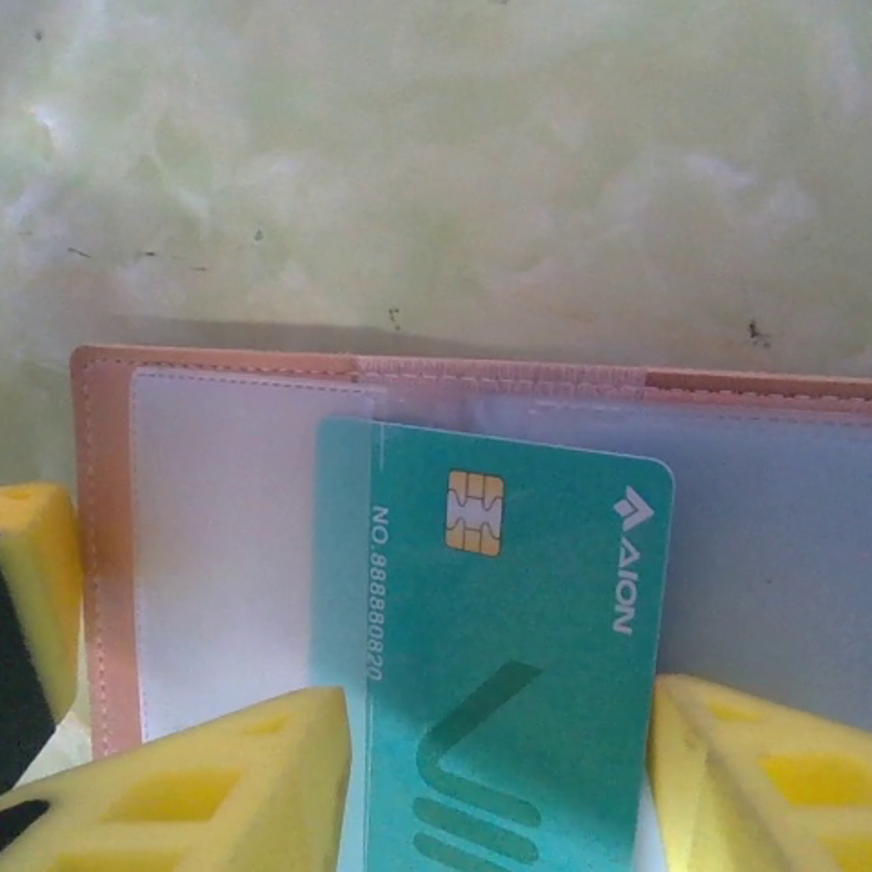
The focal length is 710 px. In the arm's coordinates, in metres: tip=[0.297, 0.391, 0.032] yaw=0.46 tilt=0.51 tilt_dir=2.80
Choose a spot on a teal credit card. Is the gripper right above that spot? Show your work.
Teal credit card: at (505, 602)
Where the gripper would land: (502, 706)
Gap right in the image: about 0.001 m
Gap up in the image: about 0.015 m
Image right, in the arm's axes = (cos(yaw), sin(yaw)) = (cos(0.46), sin(0.46)) = (0.896, 0.444)
Image up, in the arm's axes = (-sin(yaw), cos(yaw)) = (-0.444, 0.896)
Move = gap right * image right + gap up * image up = 0.001 * (0.896, 0.444) + 0.015 * (-0.444, 0.896) = (-0.006, 0.014) m
New position = tip + move = (0.297, 0.391) + (-0.006, 0.014) = (0.291, 0.405) m
Distance to move = sqrt((-0.006)^2 + 0.014^2) = 0.015 m
Lined up (within 0.02 m)? 0.015 < 0.02, so yes
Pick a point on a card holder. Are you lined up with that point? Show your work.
Card holder: at (805, 527)
Where the gripper would land: (502, 706)
Gap right in the image: about 0.038 m
Gap up in the image: about 0.025 m
Image right, in the arm's axes = (cos(yaw), sin(yaw)) = (cos(0.46), sin(0.46)) = (0.896, 0.444)
Image up, in the arm's axes = (-sin(yaw), cos(yaw)) = (-0.444, 0.896)
Move = gap right * image right + gap up * image up = 0.038 * (0.896, 0.444) + 0.025 * (-0.444, 0.896) = (0.023, 0.039) m
New position = tip + move = (0.297, 0.391) + (0.023, 0.039) = (0.320, 0.430) m
Distance to move = sqrt(0.023^2 + 0.039^2) = 0.045 m
Lined up (within 0.02 m)? 0.045 >= 0.02, so no
